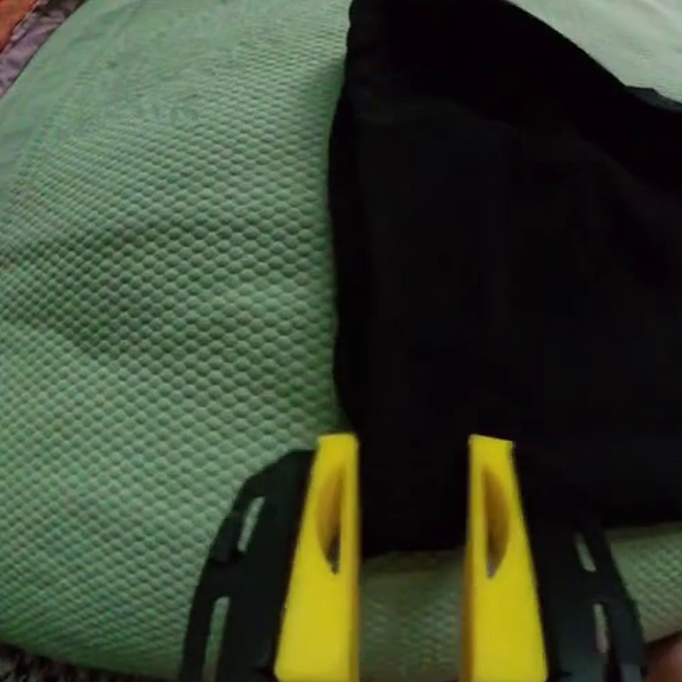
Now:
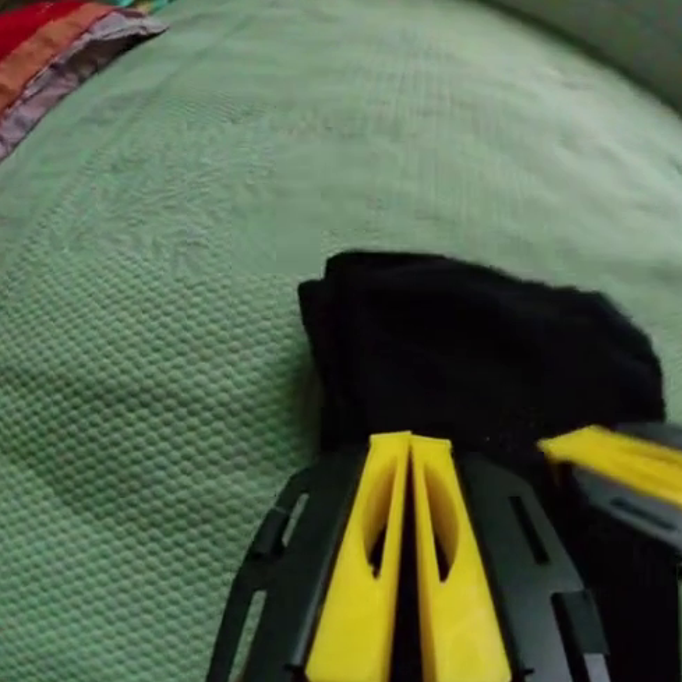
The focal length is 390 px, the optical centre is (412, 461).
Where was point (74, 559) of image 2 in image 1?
[93, 401]
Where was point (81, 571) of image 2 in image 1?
[100, 410]
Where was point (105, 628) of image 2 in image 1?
[123, 462]
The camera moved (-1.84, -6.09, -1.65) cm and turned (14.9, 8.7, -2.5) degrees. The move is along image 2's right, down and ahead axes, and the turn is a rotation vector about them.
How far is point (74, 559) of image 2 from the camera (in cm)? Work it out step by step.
Match in image 1: (93, 401)
Lens distortion: too large to triangulate
Depth ≈ 18.4 cm
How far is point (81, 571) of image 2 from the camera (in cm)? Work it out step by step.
Match in image 1: (100, 410)
Lens distortion: too large to triangulate
Depth ≈ 18.4 cm
